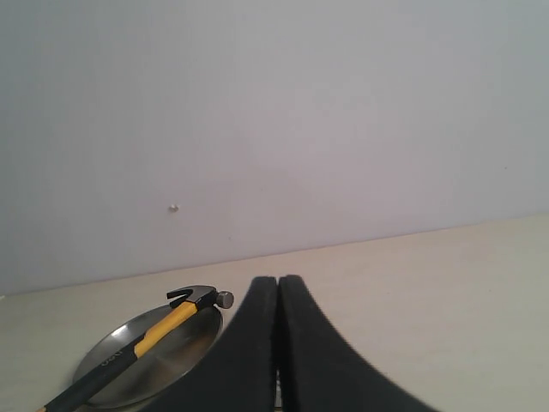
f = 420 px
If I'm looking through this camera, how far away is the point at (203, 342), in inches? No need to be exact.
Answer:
I'd say 22 in.
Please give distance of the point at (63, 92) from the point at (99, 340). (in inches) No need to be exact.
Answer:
Close to 16 in.
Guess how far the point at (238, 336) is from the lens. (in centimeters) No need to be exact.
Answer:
It's roughly 8 cm from the lens.
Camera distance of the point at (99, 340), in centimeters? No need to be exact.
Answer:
Somewhere near 67 cm.
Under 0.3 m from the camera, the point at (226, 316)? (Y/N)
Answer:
N
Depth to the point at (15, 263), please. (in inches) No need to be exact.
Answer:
36 in.
